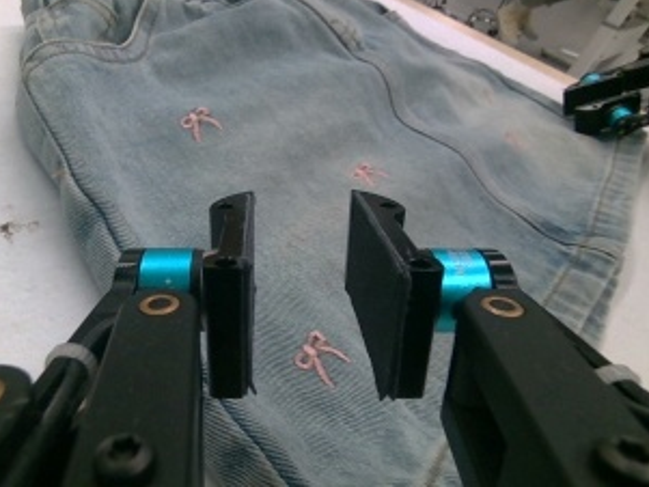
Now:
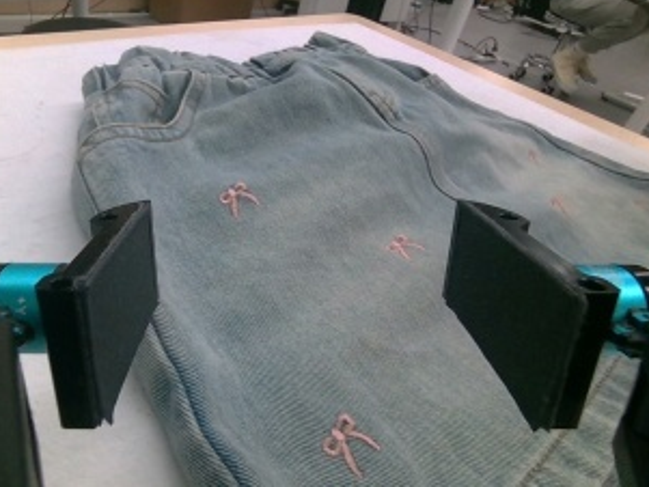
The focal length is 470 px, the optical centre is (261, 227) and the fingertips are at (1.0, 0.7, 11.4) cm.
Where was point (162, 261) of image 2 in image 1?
[125, 186]
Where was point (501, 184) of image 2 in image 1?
[458, 118]
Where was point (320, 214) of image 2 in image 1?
[284, 140]
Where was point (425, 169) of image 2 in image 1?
[388, 99]
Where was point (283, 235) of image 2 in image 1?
[248, 160]
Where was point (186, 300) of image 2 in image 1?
[149, 223]
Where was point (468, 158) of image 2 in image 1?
[428, 91]
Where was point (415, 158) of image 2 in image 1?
[377, 88]
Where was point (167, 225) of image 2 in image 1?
[125, 149]
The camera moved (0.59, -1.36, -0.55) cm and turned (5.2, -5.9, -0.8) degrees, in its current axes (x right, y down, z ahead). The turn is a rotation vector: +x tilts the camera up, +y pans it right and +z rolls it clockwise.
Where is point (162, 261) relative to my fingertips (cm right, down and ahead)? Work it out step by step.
Same point in image 1: (125, 186)
Lens distortion: small
Corrected for the turn = (125, 186) rotated by (-5.2, 5.9, 0.8) degrees = (177, 228)
Parallax in y = 228 - 261 = -33 px
Pixels from centre = 228 - 227 = 1 px
Depth = (focal length × move down - pixels from centre × move ahead) / parallax = (470 × (-1.36) - 1 × (-0.55)) / (-33) = (-639.2 - (-0.55)) / (-33) = -638.65 / (-33) = 19.4 cm
Right of the camera = (x - centre x) × depth / focal length = (162 - 261) × 19.4 / 470 = -4.1 cm
Down from the camera = (y - centre y) × depth / focal length = (261 - 227) × 19.4 / 470 = 1.4 cm
From the fingertips = (right, down, depth) - fingertips = (-4.1, 1.4, 19.4) - (1.0, 0.7, 11.4) = (-5.1, 0.7, 8.0) cm
Is that point where the fingertips would close? no
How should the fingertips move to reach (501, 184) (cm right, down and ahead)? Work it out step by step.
Same point in image 1: (458, 118)
Lens distortion: small
Corrected for the turn = (458, 118) rotated by (-5.2, 5.9, 0.8) degrees = (515, 161)
Parallax in y = 161 - 184 = -23 px
Pixels from centre = 161 - 227 = -66 px
Depth = (focal length × move down - pixels from centre × move ahead) / parallax = (470 × (-1.36) - (-66) × (-0.55)) / (-23) = (-639.2 - 36.3) / (-23) = -675.5 / (-23) = 29.4 cm
Right of the camera = (x - centre x) × depth / focal length = (501 - 261) × 29.4 / 470 = 15.0 cm
Down from the camera = (y - centre y) × depth / focal length = (184 - 227) × 29.4 / 470 = -2.7 cm
From the fingertips = (right, down, depth) - fingertips = (15.0, -2.7, 29.4) - (1.0, 0.7, 11.4) = (14.0, -3.4, 18.0) cm
Is that point where the fingertips would close? no
